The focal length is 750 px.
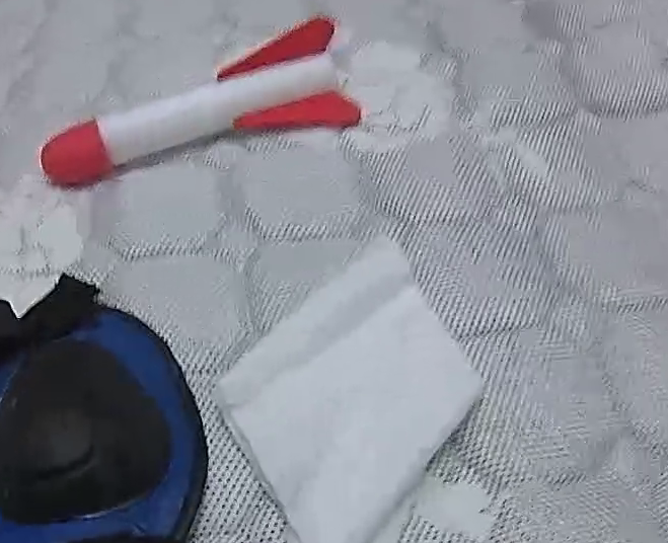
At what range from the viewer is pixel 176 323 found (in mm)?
325

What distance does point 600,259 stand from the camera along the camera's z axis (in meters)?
0.345

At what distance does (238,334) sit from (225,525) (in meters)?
0.087

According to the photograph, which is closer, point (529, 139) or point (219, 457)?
point (219, 457)

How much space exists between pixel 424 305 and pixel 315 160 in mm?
125

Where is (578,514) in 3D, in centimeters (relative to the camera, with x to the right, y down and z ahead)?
(9.3, 8.7, 26.2)

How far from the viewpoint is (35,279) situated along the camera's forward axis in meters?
0.346

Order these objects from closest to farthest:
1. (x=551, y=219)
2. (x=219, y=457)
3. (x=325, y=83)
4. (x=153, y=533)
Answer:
1. (x=153, y=533)
2. (x=219, y=457)
3. (x=551, y=219)
4. (x=325, y=83)

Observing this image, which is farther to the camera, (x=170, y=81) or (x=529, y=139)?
(x=170, y=81)

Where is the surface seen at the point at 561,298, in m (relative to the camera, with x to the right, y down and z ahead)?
(0.102, 0.010, 0.330)

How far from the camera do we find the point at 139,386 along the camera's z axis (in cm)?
28.2

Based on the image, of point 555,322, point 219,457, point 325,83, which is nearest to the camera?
point 219,457

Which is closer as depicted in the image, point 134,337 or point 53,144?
point 134,337

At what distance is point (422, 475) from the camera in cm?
26.4

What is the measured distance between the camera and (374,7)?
51.6 cm

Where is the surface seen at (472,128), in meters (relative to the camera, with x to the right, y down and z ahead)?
(0.077, -0.081, 0.411)

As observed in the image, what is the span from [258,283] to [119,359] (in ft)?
0.250

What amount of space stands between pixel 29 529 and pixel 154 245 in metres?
0.158

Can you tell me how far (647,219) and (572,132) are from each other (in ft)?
0.234

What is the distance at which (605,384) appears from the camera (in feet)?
0.983

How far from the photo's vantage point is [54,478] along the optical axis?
0.242 meters

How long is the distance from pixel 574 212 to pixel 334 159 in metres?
0.127

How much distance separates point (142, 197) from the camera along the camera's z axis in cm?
38.2
